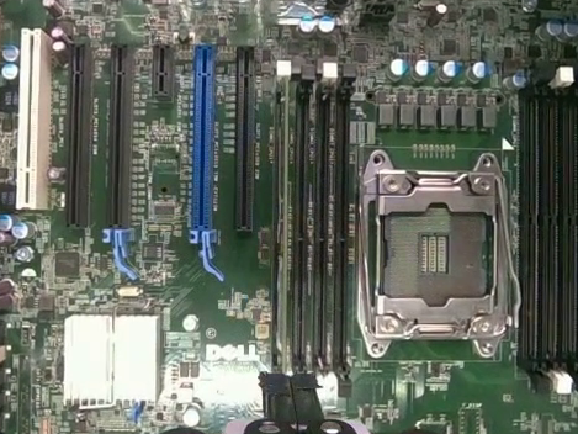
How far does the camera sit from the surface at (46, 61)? 0.232 m
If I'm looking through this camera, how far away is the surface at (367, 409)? 0.251 m
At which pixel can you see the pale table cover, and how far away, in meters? not in frame
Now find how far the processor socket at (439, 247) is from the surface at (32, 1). 0.243 m
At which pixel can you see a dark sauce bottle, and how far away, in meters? no dark sauce bottle in this image
